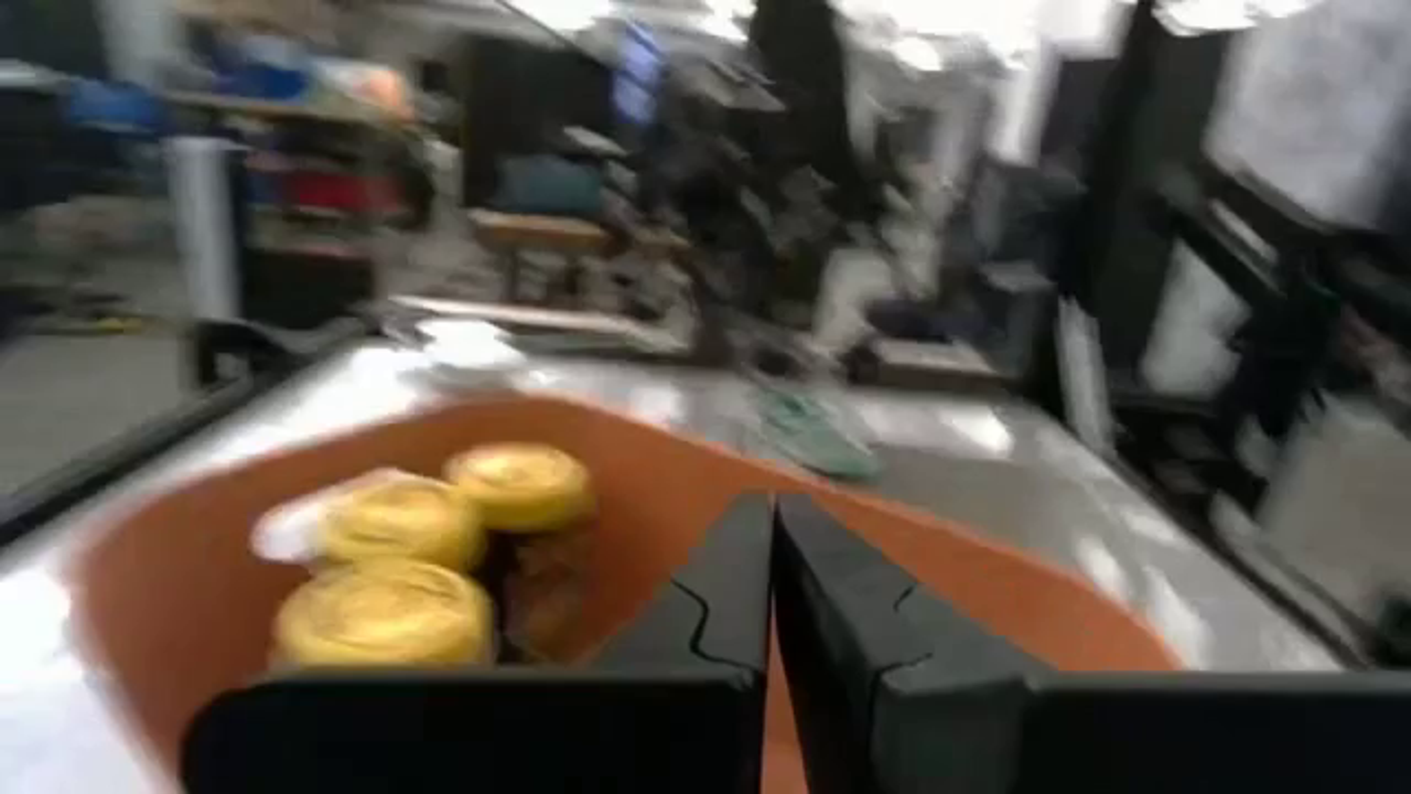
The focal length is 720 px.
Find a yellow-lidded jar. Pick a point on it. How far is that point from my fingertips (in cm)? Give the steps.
Where the fingertips would meet: pixel (776, 527), depth ≈ 11.0 cm
Yellow-lidded jar: pixel (408, 519), depth ≈ 24.0 cm
Forward = object depth - fingertip depth = 24.0 - 11.0 = 13.0 cm
Right of the fingertips ≈ -11.2 cm
Down from the fingertips ≈ 2.0 cm
Distance = √(forward² + right² + down²) = √(13.0² + (-11.2)² + 2.0²) = 17.3 cm
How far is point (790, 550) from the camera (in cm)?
8.5
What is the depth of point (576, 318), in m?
0.866
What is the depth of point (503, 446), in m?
0.316
